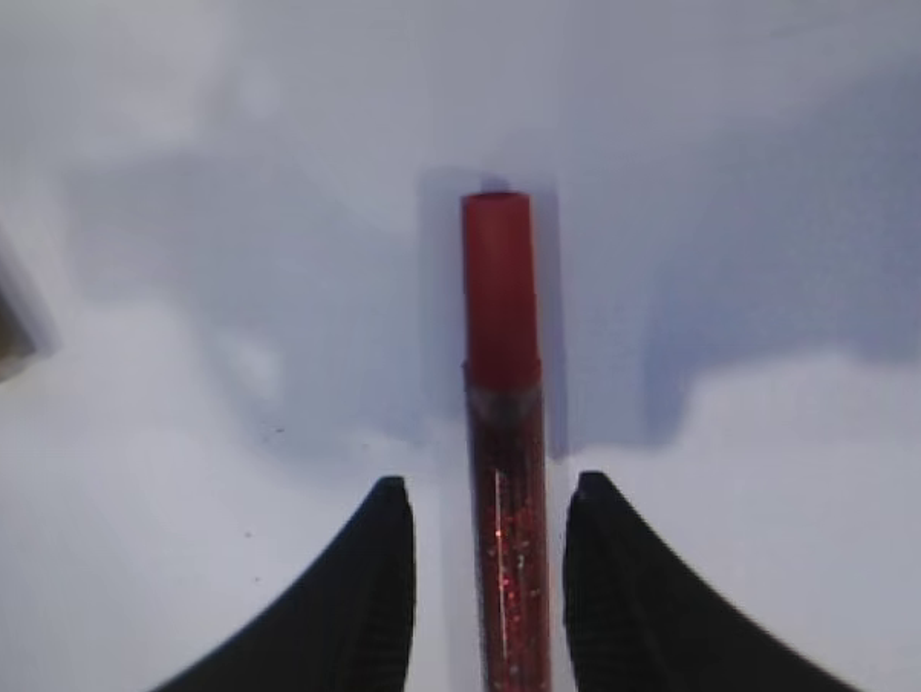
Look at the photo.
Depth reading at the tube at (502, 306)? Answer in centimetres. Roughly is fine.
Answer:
~13 centimeters
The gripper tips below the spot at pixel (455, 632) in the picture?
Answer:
no
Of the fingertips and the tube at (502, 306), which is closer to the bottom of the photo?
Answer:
the fingertips
